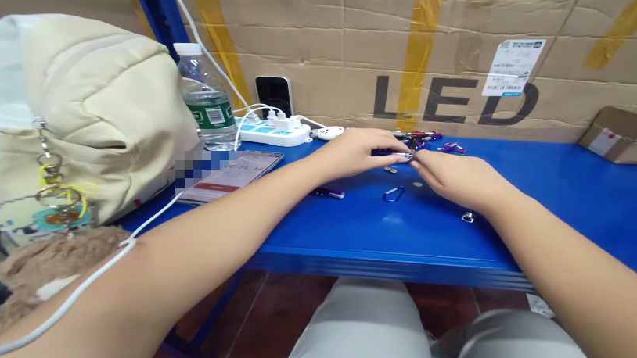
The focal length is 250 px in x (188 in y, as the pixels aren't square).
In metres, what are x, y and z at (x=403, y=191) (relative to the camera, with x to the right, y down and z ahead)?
(0.119, 0.023, 0.338)

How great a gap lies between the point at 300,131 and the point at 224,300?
81.0 centimetres

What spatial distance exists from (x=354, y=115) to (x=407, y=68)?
16.9 cm

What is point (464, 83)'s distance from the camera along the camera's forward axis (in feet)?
1.382

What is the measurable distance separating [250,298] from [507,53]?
1230mm

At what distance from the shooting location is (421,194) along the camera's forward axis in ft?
1.103

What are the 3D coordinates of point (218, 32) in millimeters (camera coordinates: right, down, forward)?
(-186, -362, 453)

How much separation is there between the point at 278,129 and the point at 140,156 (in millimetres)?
268

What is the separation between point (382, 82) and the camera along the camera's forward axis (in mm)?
458

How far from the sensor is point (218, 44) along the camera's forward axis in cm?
47.0

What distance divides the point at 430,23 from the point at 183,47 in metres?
0.390

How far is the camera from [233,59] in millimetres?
490

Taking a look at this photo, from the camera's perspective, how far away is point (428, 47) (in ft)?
1.265

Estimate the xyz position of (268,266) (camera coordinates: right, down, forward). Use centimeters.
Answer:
(-4.9, 11.7, 28.5)

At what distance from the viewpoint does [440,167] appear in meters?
0.274

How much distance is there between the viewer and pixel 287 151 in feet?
1.634

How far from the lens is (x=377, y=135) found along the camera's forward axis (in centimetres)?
28.7

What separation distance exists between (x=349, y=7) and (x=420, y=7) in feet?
0.386
